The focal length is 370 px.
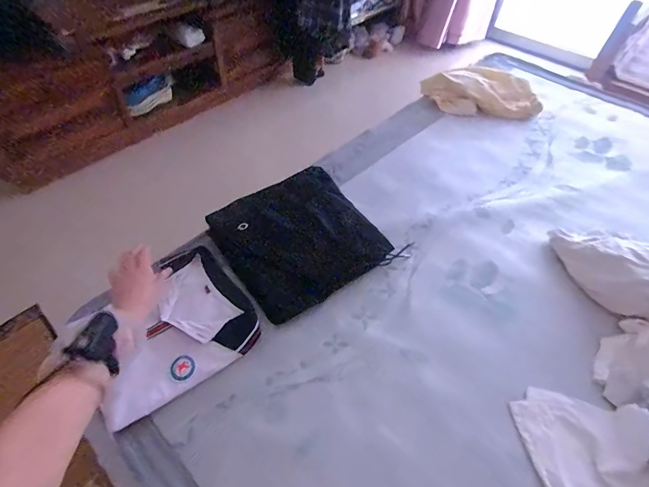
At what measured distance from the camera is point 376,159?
1.055 m

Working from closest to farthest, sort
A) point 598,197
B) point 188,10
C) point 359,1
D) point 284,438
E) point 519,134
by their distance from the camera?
point 284,438, point 598,197, point 519,134, point 188,10, point 359,1

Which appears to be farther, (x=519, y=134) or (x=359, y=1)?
(x=359, y=1)

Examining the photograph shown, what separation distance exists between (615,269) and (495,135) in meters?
0.572

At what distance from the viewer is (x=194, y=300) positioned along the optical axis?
0.704m

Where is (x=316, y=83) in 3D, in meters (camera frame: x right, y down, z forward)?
(-0.058, -0.996, 2.305)

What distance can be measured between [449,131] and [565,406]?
0.810m

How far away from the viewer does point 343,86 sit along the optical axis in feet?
8.042

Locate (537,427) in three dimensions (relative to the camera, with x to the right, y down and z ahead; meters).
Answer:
(0.348, 0.302, 0.628)

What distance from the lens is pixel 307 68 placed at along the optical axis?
6.901 feet

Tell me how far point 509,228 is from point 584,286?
195 mm

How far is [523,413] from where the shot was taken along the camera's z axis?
0.641 meters

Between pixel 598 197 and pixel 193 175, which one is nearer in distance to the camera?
pixel 598 197

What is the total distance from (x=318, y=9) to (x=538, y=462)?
6.405 ft

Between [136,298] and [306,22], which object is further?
[306,22]

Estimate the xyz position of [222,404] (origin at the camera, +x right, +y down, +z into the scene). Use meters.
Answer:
(-0.175, 0.276, 0.626)

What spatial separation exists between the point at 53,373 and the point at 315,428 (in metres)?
0.428

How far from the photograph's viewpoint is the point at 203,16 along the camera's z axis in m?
1.589

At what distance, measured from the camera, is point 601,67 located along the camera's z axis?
4.995 ft

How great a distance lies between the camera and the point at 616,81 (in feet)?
4.933

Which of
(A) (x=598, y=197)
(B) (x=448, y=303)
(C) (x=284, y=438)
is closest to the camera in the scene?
(C) (x=284, y=438)

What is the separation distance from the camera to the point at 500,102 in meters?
1.206

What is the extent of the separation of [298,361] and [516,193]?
74.5cm
